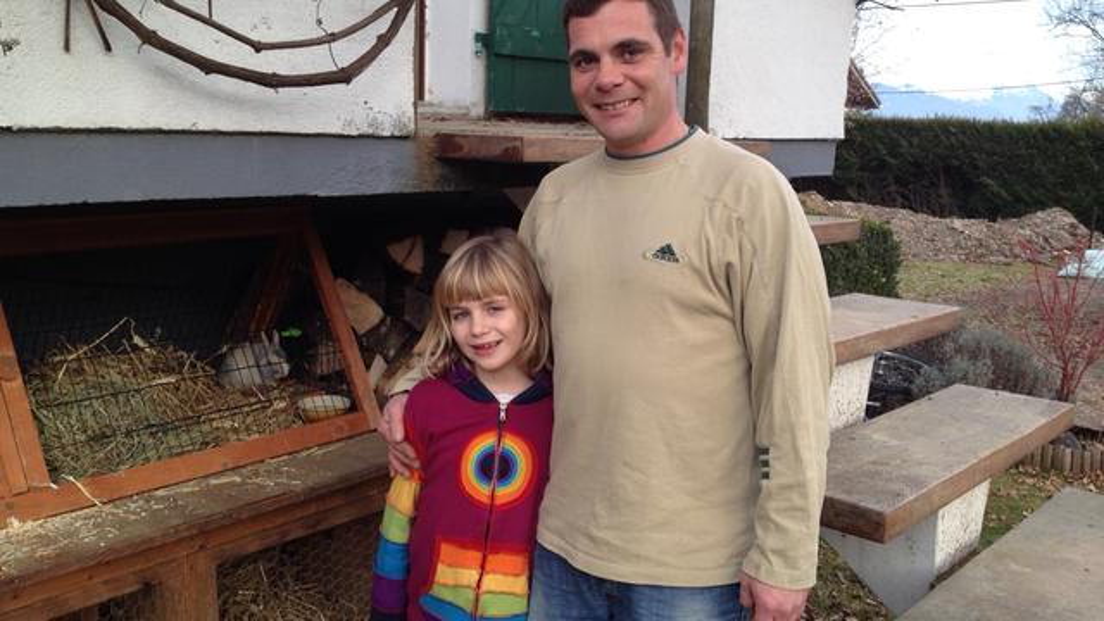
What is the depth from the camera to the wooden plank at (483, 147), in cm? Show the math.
Edge pixels: (432, 146), (523, 150)
Actual size across the view ~ 28.3 cm
Size in pixels = sqrt((523 - 432)**2 + (150 - 146)**2) = 91 px
Focal length ~ 940 px
Distance from the camera = focal length * actual size / size in pixels = 940 * 28.3 / 91 = 292.3 cm
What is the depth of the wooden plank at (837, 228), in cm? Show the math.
Edge pixels: (808, 222), (861, 224)
Actual size across the view ~ 21.2 cm
Size in pixels = sqrt((861 - 808)**2 + (224 - 222)**2) = 53 px
Distance from the camera = focal length * actual size / size in pixels = 940 * 21.2 / 53 = 376.0 cm
